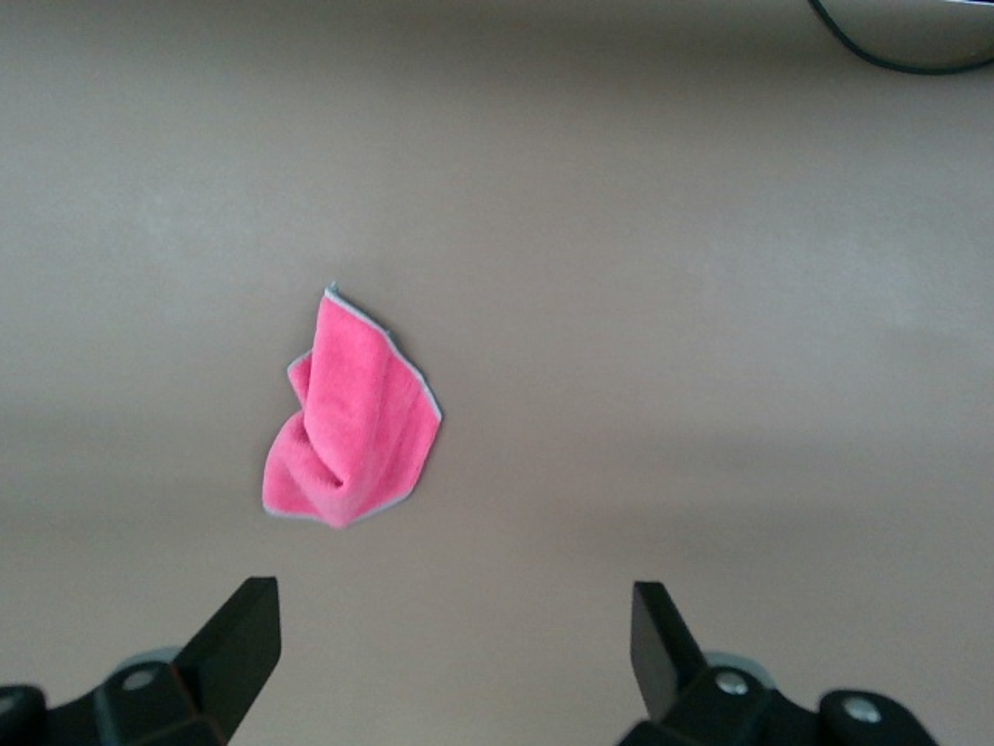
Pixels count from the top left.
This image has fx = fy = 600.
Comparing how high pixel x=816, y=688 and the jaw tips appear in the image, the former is lower.
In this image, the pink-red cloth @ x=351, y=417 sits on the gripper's left.
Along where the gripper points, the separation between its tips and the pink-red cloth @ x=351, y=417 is 13.4 inches.
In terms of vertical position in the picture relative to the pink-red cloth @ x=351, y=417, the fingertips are further down.
